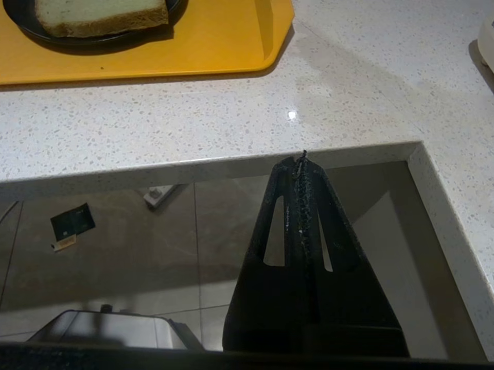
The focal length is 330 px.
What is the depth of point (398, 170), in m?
0.406
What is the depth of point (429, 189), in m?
0.327
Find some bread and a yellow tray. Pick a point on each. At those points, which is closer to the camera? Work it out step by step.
Bread: at (72, 18), depth: about 33.4 cm
Yellow tray: at (230, 31), depth: about 38.8 cm
Compare the depths: 33.4 < 38.8
Closer: bread
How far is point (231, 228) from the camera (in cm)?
110.2
